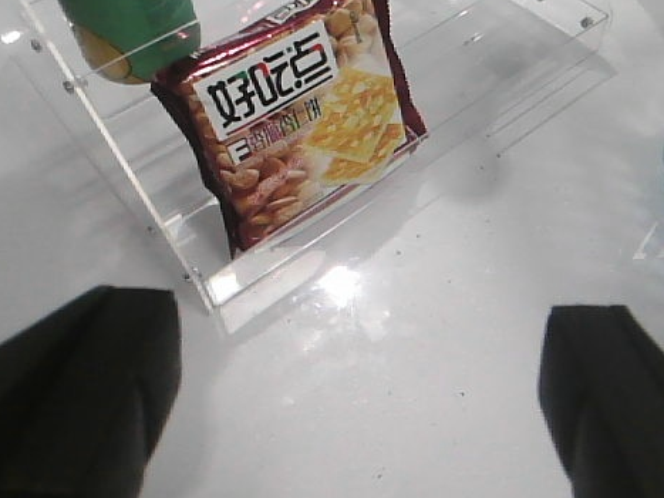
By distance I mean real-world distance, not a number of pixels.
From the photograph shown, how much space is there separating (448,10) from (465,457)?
360 mm

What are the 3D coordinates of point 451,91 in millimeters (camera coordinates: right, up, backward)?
(88, 116, -502)

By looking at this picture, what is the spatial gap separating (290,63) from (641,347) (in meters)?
0.301

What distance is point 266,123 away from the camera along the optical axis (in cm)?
37.4

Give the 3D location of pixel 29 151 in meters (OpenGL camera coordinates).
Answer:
(-0.214, 0.070, -0.506)

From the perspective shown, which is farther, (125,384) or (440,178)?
(440,178)

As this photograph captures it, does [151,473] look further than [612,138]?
No

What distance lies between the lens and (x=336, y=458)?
36.3 centimetres

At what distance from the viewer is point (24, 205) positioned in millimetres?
478

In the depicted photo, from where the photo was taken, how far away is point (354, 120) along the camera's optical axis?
41.0cm

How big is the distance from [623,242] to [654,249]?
0.018 m

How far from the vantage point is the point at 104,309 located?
0.347 ft

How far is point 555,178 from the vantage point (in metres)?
0.449

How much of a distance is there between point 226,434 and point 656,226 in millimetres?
279

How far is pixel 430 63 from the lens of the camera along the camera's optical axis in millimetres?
522

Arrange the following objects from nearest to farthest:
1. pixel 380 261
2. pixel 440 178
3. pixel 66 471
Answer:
pixel 66 471, pixel 380 261, pixel 440 178

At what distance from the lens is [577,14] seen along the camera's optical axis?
0.536 meters

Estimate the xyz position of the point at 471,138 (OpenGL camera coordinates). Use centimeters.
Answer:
(9.7, 7.6, -47.5)

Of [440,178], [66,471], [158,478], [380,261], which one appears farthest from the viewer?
[440,178]

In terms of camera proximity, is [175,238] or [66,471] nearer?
[66,471]

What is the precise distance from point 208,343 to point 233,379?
0.090ft

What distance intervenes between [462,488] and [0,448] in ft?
0.996

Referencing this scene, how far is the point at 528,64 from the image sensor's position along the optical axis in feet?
1.678
